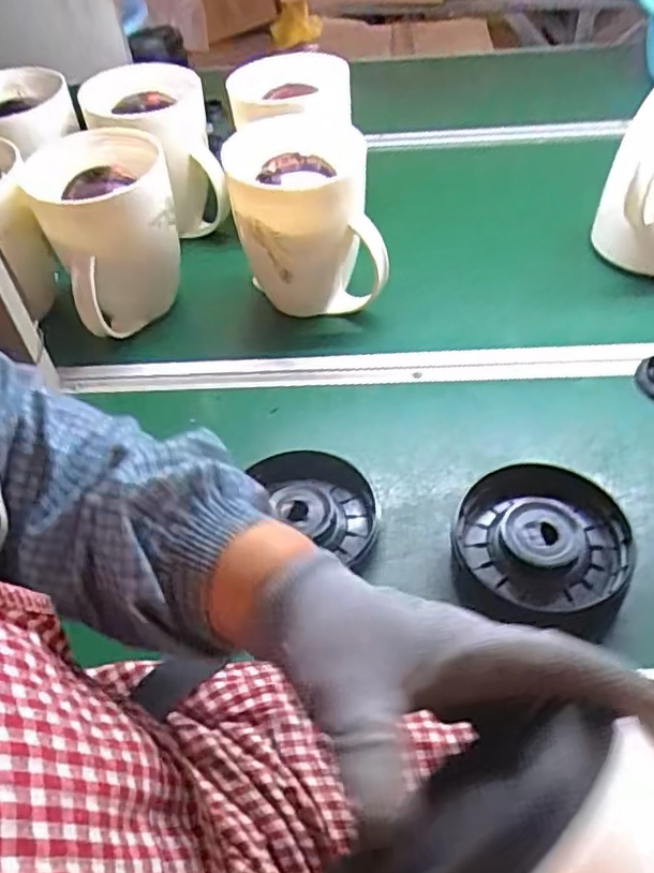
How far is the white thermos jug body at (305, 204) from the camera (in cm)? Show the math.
Endpoints: (284, 114), (327, 316)
Real size ≈ 21.4 cm
Apparent size = sqrt((327 - 284)^2 + (316 - 114)^2) = 207 px
Focal length ≈ 690 px
Depth = focal length * real size / apparent size = 690 * 21.4 / 207 = 71.3 cm
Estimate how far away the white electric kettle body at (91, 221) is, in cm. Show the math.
Endpoints: (73, 133), (158, 319)
Real size ≈ 21.0 cm
Apparent size = sqrt((158 - 73)^2 + (319 - 133)^2) = 205 px
Depth = focal length * real size / apparent size = 690 * 21.0 / 205 = 70.7 cm
